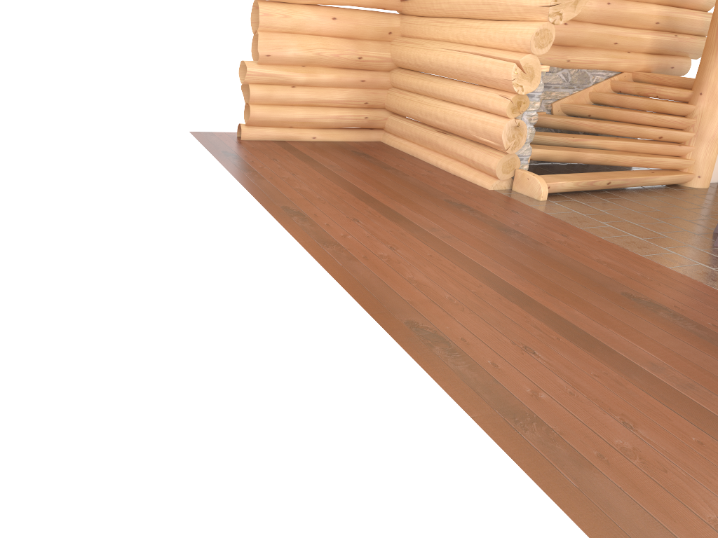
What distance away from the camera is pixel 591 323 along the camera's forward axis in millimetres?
4318

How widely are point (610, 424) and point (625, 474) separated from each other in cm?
40

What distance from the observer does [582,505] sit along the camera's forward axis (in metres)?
2.61

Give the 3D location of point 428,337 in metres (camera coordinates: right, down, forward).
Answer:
(0.43, 0.43, 3.92)

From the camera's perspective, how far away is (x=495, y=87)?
25.1 ft

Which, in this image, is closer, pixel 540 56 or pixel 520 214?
pixel 520 214

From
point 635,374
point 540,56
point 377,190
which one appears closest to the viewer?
point 635,374

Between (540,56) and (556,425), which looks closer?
(556,425)

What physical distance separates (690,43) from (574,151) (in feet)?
11.3

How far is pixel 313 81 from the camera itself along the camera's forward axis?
942cm

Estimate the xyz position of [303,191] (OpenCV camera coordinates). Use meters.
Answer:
(-0.61, -0.86, 6.92)

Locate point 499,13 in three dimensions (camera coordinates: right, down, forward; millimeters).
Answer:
(1705, -3099, 7540)

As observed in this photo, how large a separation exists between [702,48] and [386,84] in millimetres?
5029

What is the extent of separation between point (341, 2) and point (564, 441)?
795 centimetres

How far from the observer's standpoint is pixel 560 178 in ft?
25.6

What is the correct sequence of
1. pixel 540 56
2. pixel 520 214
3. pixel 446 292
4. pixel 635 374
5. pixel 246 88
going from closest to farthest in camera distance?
pixel 635 374
pixel 446 292
pixel 520 214
pixel 540 56
pixel 246 88

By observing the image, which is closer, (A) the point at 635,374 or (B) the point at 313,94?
(A) the point at 635,374

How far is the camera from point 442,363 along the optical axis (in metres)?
3.63

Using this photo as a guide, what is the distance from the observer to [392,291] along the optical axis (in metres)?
4.53

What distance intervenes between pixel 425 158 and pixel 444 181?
114 centimetres

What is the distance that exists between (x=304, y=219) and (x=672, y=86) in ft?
21.2

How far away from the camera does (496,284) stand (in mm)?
4847

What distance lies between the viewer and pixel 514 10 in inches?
286
